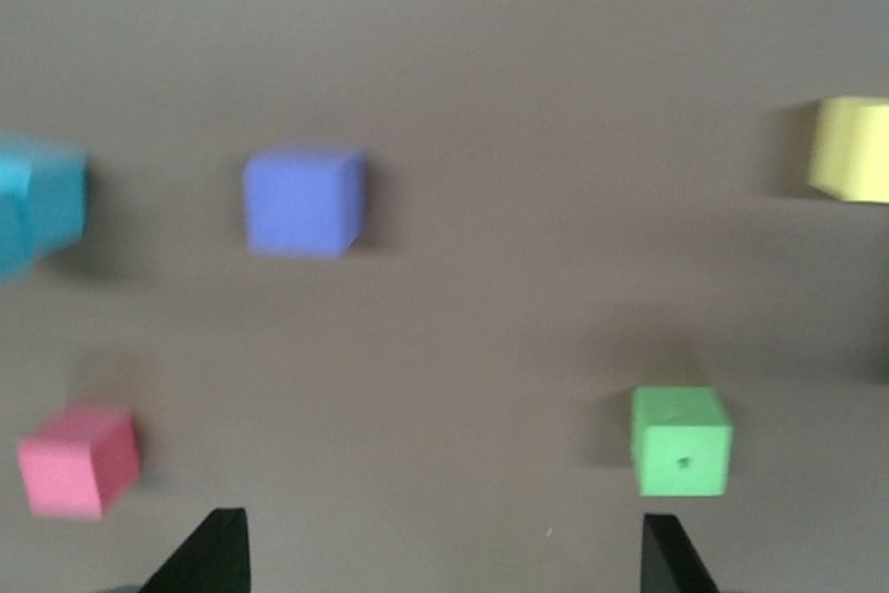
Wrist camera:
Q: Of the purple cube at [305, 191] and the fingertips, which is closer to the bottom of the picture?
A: the fingertips
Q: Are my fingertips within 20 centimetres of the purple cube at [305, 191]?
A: no
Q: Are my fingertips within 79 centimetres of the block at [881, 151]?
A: yes
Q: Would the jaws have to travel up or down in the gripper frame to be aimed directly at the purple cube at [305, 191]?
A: up
